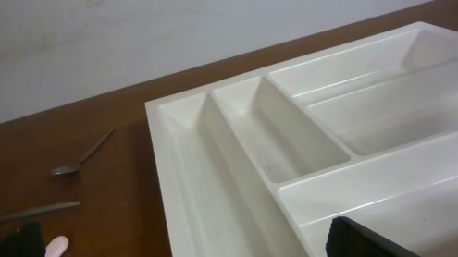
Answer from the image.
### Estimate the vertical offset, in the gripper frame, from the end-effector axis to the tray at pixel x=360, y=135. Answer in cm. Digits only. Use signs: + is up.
-9

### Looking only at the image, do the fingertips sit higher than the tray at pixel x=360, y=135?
no

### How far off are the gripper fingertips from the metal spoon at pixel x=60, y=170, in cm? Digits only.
37

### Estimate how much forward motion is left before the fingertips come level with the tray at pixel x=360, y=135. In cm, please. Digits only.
25

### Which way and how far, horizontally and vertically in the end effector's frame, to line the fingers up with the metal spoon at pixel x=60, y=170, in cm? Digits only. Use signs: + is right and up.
-18, -17

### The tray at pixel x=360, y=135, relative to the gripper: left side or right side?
right

